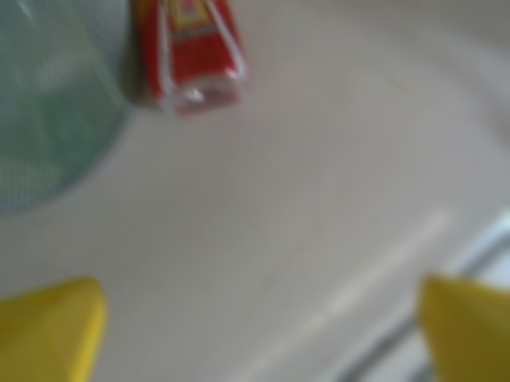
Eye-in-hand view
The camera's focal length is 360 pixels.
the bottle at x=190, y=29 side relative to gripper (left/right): left
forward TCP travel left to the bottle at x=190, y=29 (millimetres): 144
